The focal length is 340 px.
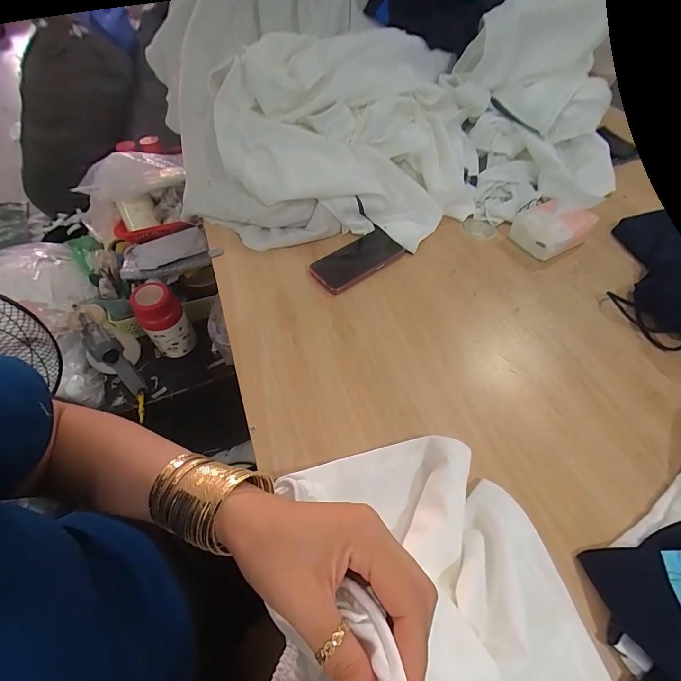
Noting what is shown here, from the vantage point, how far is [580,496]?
15.13 inches

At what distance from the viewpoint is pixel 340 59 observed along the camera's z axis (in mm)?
544

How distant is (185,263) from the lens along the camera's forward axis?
0.889 m

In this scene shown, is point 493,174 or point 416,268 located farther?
point 493,174

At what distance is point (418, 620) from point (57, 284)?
1444 millimetres

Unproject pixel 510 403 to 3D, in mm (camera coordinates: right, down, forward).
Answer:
(225, 84, 450)

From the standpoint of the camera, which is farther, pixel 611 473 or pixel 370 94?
pixel 370 94

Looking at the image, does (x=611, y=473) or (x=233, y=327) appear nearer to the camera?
(x=611, y=473)

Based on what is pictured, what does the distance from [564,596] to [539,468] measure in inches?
4.93

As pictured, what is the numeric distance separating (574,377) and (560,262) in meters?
0.238

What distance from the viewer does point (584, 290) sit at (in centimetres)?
56.5

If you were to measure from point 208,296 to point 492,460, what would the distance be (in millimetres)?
796

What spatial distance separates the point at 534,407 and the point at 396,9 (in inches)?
29.32

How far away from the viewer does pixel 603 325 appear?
524 mm

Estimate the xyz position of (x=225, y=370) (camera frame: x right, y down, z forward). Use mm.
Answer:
(-295, 76, 872)

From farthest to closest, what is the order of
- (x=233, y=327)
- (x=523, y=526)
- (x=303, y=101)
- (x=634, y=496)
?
(x=303, y=101)
(x=233, y=327)
(x=634, y=496)
(x=523, y=526)

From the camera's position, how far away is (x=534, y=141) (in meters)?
0.689

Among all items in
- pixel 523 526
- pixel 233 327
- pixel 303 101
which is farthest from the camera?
pixel 303 101

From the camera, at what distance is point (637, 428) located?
0.427m

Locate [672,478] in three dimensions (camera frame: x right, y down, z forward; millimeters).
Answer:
(381, 158, 390)

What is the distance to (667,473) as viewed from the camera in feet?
1.290

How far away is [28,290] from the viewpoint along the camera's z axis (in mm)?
1148

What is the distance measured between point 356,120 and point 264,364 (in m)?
0.444
